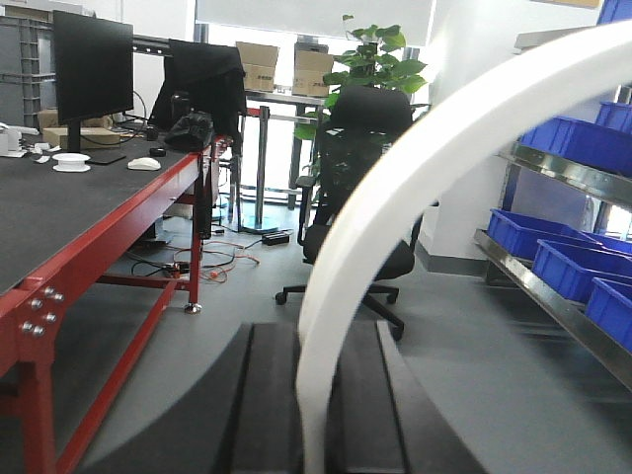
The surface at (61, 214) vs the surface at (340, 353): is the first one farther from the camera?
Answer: Yep
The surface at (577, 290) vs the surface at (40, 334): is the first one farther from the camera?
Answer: Yep
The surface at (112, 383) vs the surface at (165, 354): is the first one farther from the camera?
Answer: Nope
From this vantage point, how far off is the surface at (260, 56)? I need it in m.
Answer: 3.11
